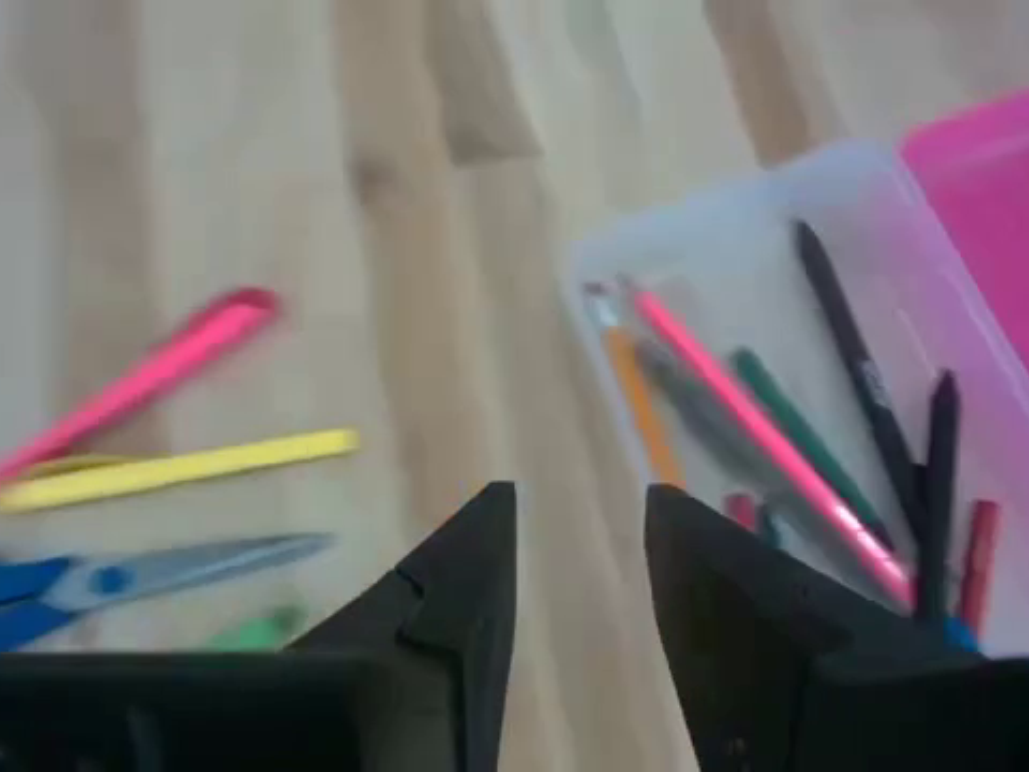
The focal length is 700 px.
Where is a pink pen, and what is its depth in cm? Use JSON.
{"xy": [241, 312], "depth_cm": 27.9}
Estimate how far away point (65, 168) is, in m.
0.312
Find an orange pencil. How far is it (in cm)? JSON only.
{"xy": [616, 342], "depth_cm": 27.9}
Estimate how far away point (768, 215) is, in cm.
28.4
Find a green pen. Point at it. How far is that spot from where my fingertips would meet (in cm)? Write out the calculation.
Where the fingertips would meet: at (584, 511), depth: about 10.9 cm
Green pen: at (751, 372), depth: about 26.8 cm
Forward = object depth - fingertip depth = 26.8 - 10.9 = 15.9 cm
Right of the fingertips: about 8.0 cm
Down from the fingertips: about -2.6 cm
Distance = sqrt(forward^2 + right^2 + down^2) = sqrt(15.9^2 + 8.0^2 + (-2.6)^2) = 18.0 cm
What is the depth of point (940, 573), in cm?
23.3
